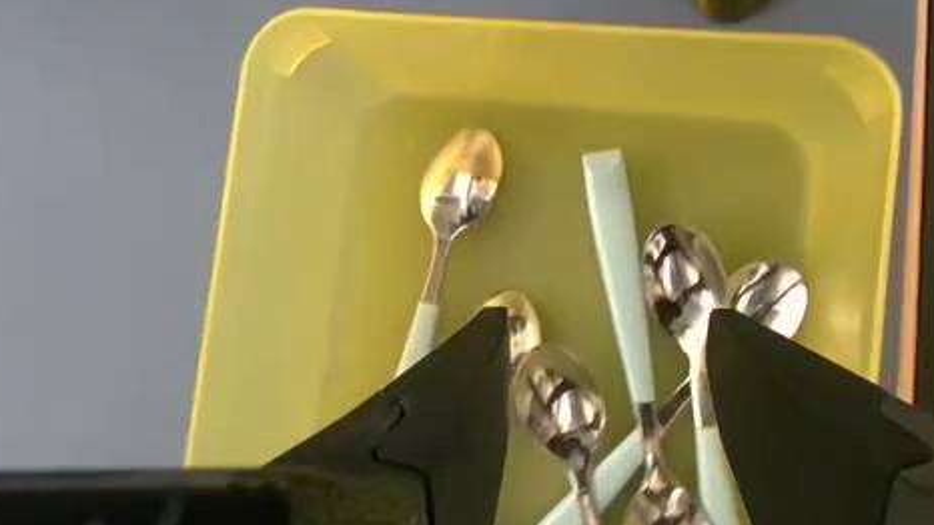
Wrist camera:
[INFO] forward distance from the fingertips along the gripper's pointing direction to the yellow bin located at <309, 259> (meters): 0.119
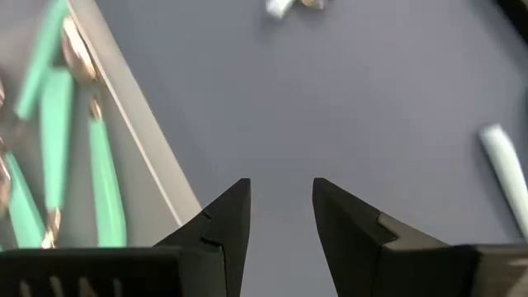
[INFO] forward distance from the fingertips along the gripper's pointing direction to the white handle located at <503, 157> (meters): 0.088
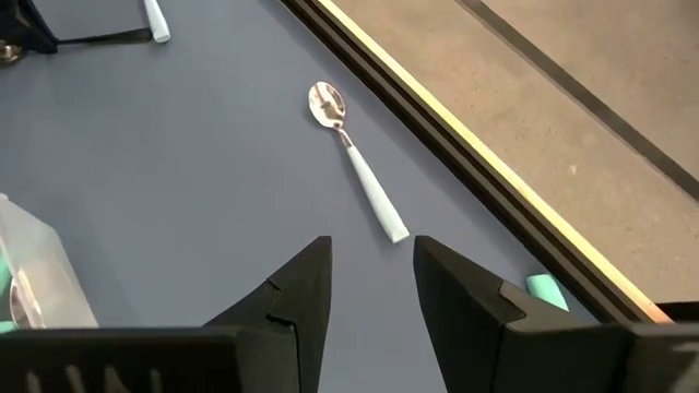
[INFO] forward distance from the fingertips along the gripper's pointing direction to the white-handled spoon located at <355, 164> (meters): 0.189
